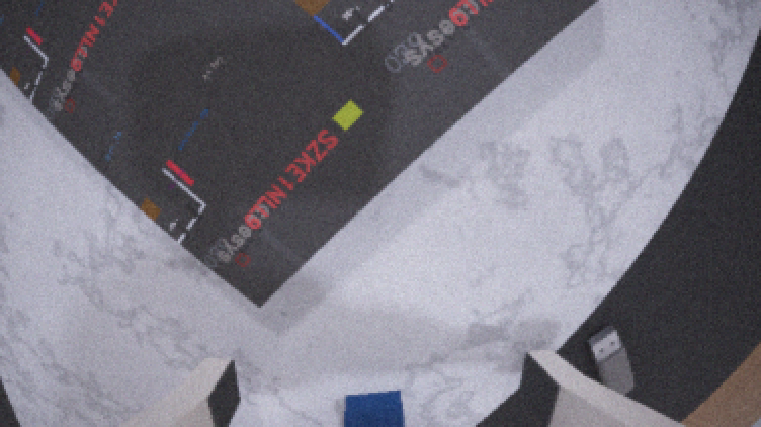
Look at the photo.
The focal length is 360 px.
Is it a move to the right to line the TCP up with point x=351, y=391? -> no
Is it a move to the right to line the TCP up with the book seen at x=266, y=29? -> no
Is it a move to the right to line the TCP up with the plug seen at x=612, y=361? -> yes
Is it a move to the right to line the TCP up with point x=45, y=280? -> no
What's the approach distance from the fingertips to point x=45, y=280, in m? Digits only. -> 0.008
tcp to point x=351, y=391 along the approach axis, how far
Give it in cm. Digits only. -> 1.6
